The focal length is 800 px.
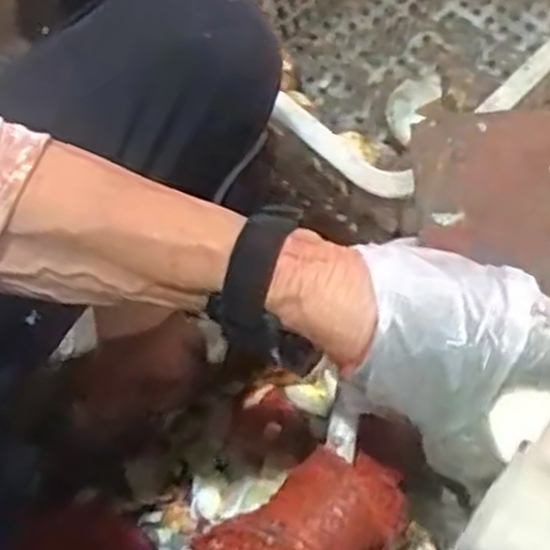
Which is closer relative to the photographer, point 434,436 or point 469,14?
point 434,436

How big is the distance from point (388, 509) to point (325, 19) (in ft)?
2.07

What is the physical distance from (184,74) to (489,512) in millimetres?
259

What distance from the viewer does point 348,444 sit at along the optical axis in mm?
470

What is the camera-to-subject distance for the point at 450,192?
0.51 m

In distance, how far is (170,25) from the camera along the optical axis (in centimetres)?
41.8

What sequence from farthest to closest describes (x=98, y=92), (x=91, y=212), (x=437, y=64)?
(x=437, y=64)
(x=98, y=92)
(x=91, y=212)

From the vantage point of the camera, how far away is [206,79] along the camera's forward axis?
1.395ft

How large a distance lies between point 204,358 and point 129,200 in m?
0.37

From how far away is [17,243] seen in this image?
0.36 m

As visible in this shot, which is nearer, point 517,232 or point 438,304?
point 438,304

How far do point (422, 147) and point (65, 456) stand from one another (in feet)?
1.39

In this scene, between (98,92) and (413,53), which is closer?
(98,92)

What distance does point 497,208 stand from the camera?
0.51 metres

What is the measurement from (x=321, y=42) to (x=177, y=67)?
20.63 inches

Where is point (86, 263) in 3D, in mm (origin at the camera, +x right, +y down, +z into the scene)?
(-83, -7, 372)

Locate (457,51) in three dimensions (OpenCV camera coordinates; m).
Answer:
(0.209, -0.255, 0.876)

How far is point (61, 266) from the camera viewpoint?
0.37 m

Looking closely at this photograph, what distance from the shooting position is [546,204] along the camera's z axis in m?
0.51

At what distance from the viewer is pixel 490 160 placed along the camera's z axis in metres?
0.52

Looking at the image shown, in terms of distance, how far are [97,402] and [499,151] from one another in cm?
40.1

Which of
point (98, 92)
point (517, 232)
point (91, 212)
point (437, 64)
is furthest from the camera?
point (437, 64)

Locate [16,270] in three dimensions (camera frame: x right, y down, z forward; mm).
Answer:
(-113, -4, 371)
